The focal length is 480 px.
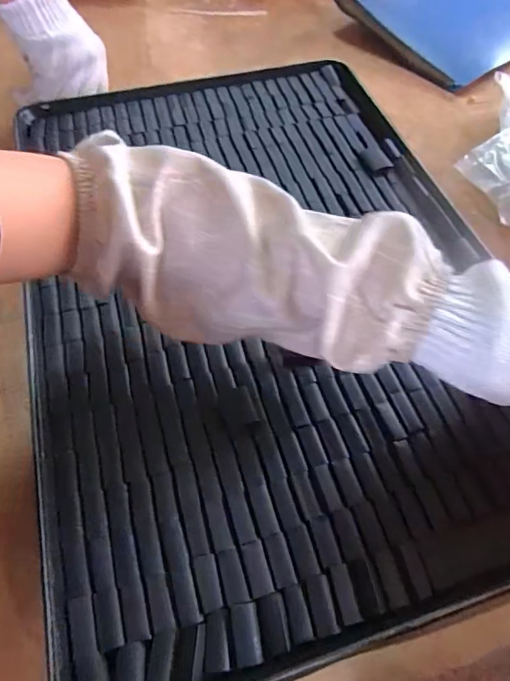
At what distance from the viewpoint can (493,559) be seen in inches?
11.47

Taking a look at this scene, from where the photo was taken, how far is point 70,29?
0.54m

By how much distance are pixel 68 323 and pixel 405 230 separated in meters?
0.28

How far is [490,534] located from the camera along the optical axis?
11.84 inches

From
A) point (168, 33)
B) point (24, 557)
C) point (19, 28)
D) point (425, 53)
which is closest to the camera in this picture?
point (24, 557)

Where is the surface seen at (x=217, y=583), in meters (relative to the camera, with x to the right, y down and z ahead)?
(-0.022, 0.148, 0.289)

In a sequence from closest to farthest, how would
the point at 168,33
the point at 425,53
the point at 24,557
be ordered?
the point at 24,557 → the point at 425,53 → the point at 168,33

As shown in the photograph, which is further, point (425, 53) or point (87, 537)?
point (425, 53)

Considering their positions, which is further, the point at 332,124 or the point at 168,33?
the point at 168,33

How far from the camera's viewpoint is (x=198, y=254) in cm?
28.5

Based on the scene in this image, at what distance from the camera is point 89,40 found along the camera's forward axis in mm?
555

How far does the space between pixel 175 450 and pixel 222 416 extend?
0.04 metres

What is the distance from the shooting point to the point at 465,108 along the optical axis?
587 millimetres

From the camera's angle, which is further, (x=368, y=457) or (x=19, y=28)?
(x=19, y=28)

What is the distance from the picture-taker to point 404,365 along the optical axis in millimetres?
364

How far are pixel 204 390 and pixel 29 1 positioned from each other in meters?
0.45

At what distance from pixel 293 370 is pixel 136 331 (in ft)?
0.43

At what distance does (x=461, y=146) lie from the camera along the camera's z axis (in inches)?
21.70

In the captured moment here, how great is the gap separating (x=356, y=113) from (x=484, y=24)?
0.892 feet

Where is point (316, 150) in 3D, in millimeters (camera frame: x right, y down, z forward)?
(69, -208, 526)

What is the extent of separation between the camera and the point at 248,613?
27.8 centimetres

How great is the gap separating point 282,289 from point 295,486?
5.42 inches

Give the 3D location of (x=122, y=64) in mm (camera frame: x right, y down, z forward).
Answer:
(-177, -372, 665)
